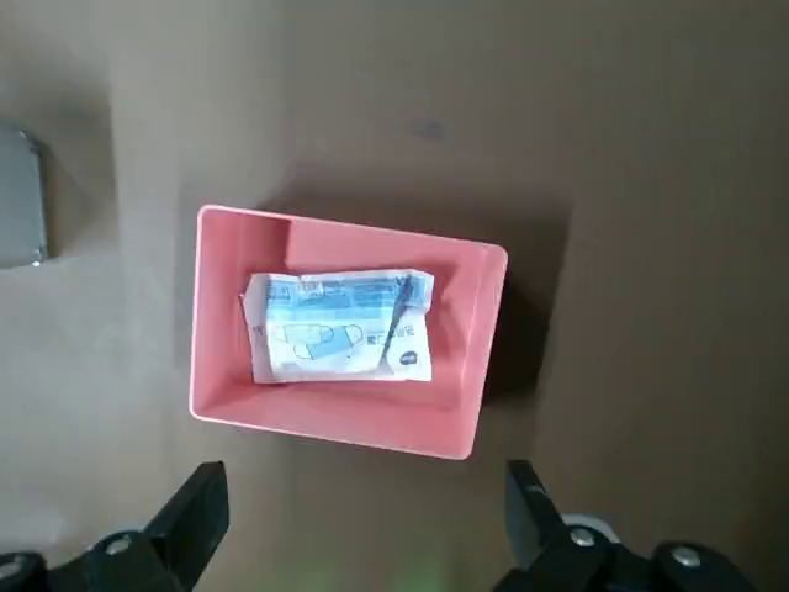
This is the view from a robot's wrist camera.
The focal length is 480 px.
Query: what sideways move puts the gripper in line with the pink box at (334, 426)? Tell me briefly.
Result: Looks like 64mm left.
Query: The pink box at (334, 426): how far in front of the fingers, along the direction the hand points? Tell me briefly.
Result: About 385mm.
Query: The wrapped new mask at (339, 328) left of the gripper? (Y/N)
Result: Y
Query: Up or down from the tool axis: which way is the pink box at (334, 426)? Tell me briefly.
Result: Move the gripper down.
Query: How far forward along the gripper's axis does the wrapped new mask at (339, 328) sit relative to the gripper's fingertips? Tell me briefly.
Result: Close to 427mm.
